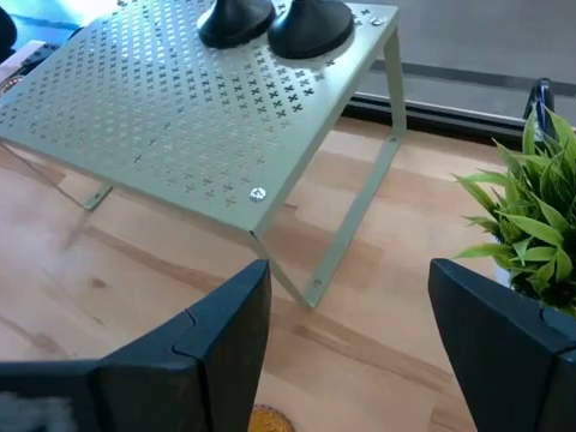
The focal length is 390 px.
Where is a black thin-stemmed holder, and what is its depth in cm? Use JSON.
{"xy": [312, 29], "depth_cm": 27.7}
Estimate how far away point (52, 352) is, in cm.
35.4
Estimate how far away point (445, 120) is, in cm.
38.4
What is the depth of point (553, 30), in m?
1.683
